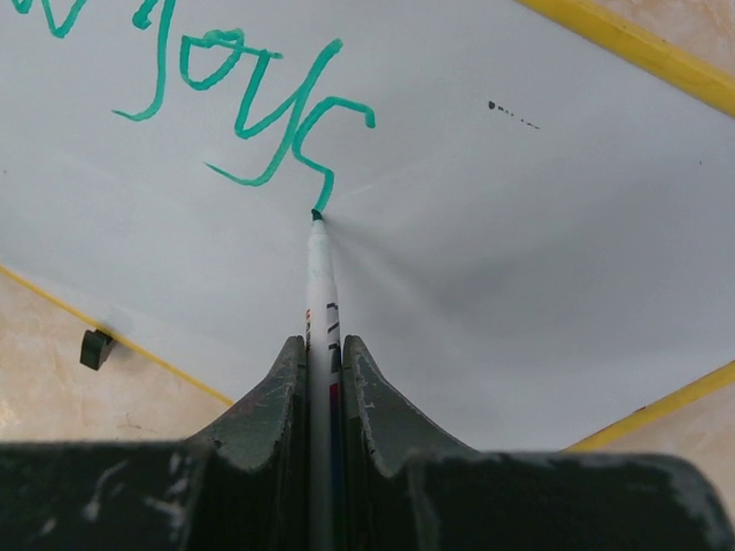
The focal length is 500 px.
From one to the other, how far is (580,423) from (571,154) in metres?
0.117

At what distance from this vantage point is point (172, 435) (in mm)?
339

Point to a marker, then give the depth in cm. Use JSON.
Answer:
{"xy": [319, 276], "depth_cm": 15.8}

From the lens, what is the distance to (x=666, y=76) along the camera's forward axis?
11.3cm

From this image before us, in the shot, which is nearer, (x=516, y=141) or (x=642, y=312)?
(x=516, y=141)

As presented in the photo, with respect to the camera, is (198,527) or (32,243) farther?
(32,243)

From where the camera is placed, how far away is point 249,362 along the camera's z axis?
273 mm

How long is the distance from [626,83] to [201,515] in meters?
0.126

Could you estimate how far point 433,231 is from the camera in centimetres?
16.6

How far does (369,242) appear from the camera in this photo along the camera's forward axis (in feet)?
0.590

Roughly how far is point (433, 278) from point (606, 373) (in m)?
0.070

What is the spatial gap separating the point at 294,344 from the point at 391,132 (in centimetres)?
6.9

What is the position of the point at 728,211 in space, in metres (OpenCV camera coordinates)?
(0.090, -0.016, 0.127)

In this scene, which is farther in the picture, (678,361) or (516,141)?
(678,361)

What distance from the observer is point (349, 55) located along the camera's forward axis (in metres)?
0.137

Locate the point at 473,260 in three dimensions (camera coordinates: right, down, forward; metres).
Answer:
(0.035, -0.005, 0.167)

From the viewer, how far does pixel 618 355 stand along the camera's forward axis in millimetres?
170

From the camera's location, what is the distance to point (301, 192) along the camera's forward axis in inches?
6.93
